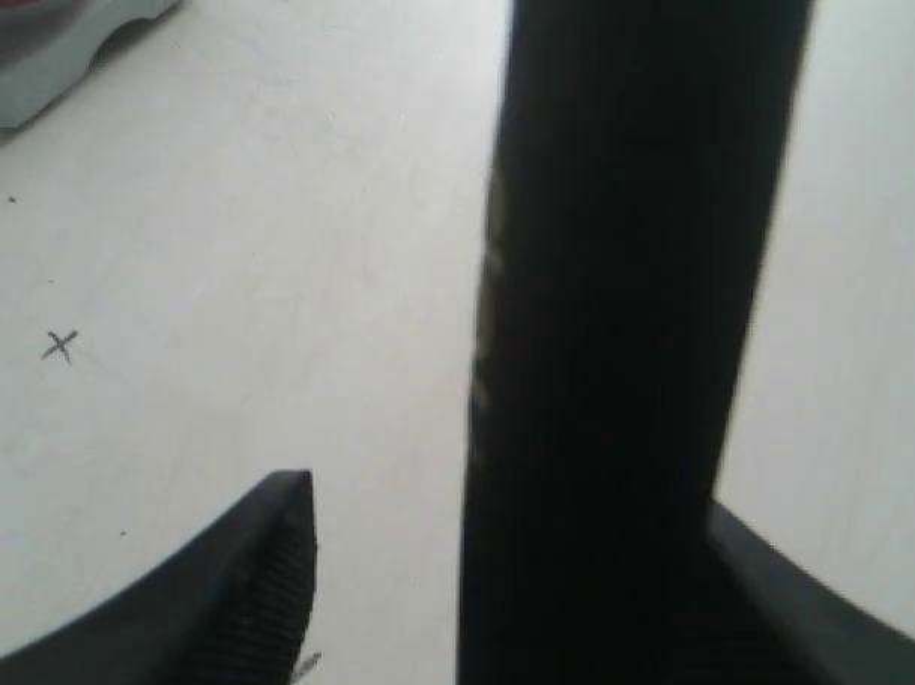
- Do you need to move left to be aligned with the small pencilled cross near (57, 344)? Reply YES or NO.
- YES
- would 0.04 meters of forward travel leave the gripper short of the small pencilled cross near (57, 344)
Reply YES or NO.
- YES
